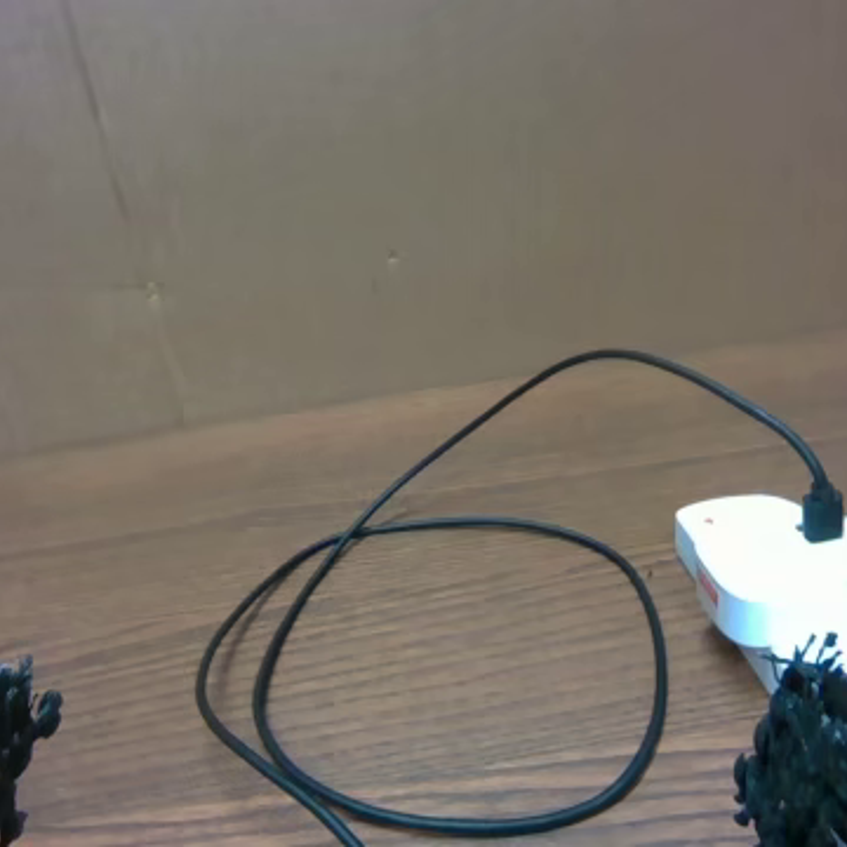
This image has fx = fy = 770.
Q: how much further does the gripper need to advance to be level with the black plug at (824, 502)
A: Approx. 18.9 centimeters.
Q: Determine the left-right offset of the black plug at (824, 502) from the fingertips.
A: 16.6 centimeters right.
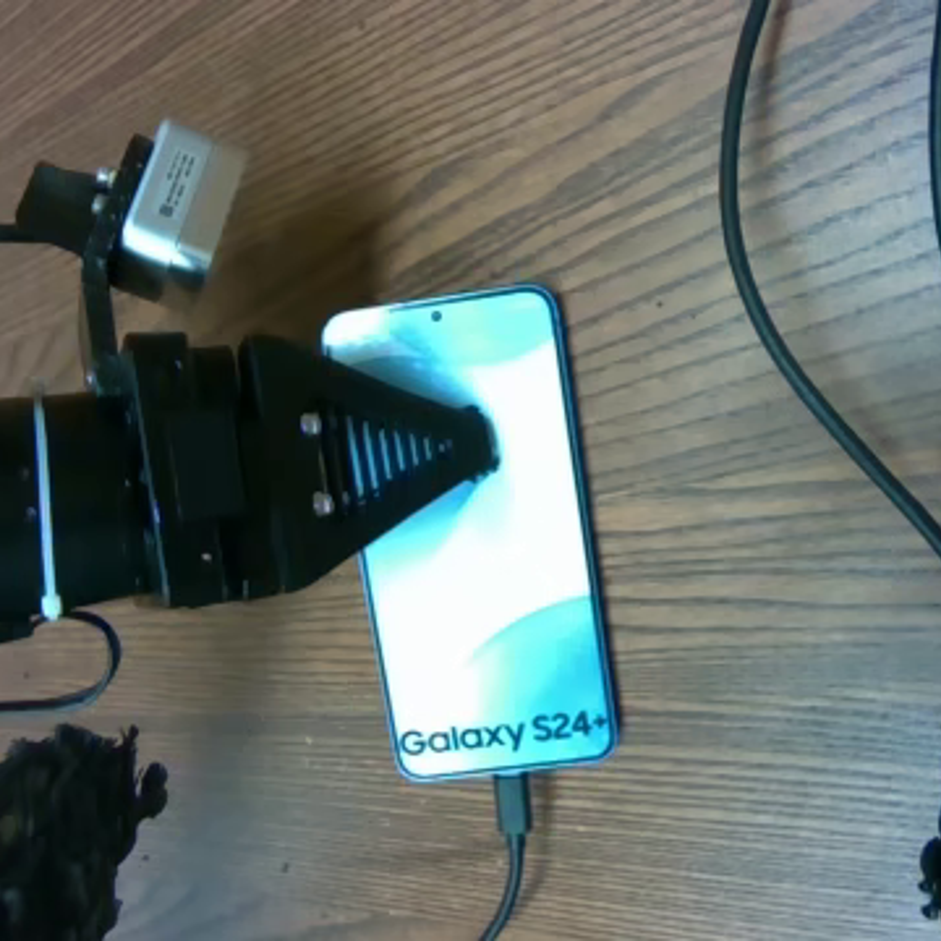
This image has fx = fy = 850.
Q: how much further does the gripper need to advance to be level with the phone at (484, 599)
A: Approx. 16.8 centimeters.
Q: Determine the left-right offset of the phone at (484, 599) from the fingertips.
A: 2.3 centimeters left.
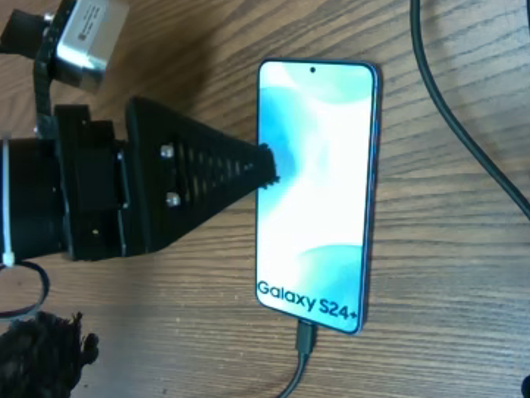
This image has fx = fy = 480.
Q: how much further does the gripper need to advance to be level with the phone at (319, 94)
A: Approx. 18.6 centimeters.
